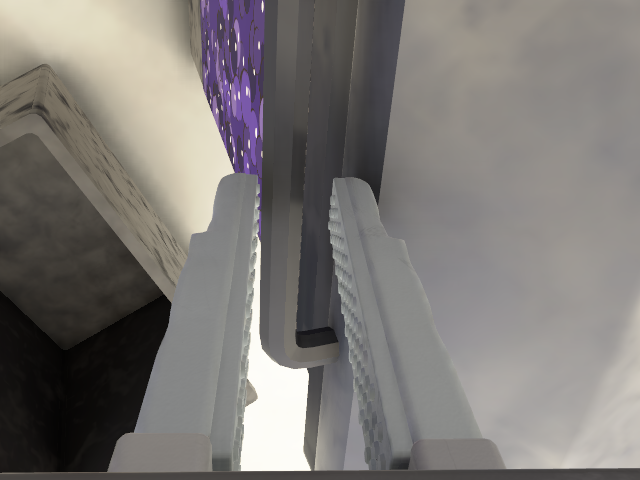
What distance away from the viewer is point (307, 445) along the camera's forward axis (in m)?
0.29

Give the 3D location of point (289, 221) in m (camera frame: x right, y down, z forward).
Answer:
(-0.010, -0.006, 0.172)

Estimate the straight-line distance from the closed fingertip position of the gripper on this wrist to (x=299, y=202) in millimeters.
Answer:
4

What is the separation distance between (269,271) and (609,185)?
4.13 inches

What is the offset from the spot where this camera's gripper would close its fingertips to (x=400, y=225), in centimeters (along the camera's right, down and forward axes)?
(3.3, 0.7, 0.3)

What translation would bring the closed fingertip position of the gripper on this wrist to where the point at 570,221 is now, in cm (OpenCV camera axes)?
(8.1, 0.6, -0.6)

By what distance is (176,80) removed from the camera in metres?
0.91

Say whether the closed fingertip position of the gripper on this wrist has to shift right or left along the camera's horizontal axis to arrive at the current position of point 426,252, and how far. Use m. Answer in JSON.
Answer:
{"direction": "right", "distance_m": 0.041}

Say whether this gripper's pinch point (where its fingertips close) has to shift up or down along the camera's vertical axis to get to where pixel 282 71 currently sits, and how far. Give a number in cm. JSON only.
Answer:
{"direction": "up", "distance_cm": 3.4}

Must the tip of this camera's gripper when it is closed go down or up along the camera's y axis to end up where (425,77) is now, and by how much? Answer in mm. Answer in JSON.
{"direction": "up", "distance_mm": 32}

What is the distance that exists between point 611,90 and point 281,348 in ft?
0.43

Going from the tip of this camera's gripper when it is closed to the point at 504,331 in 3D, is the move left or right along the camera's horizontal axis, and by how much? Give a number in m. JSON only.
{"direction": "right", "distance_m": 0.069}

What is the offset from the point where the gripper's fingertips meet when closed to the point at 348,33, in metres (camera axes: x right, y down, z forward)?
(0.017, -0.058, 0.020)

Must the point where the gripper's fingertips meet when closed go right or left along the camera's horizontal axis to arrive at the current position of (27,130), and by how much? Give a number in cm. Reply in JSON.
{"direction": "left", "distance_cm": 27.3}

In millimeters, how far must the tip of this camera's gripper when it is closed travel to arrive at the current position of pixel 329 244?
63

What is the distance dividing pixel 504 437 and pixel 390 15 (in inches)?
6.10

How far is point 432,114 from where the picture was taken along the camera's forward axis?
0.15 m

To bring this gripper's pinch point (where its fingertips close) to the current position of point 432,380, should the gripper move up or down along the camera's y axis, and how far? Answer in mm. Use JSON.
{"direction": "down", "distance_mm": 35}

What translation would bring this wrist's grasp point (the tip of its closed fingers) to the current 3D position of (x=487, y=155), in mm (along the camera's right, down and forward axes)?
(55, -12, -12)

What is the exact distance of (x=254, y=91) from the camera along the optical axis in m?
0.41
